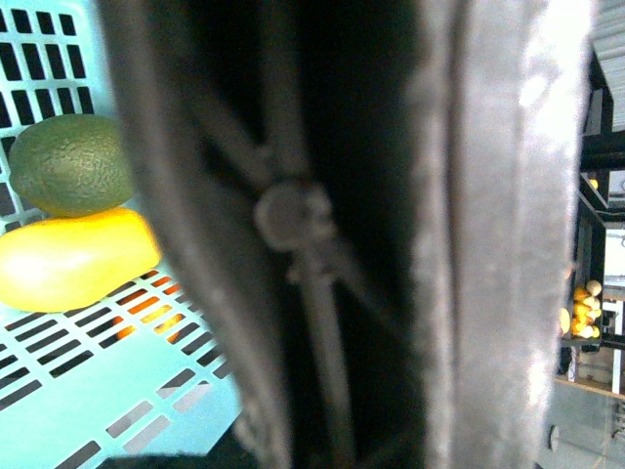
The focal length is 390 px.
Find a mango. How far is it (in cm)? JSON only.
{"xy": [73, 258], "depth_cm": 23.6}
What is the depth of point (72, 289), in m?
0.237
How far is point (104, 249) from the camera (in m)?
0.247
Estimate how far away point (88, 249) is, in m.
0.242
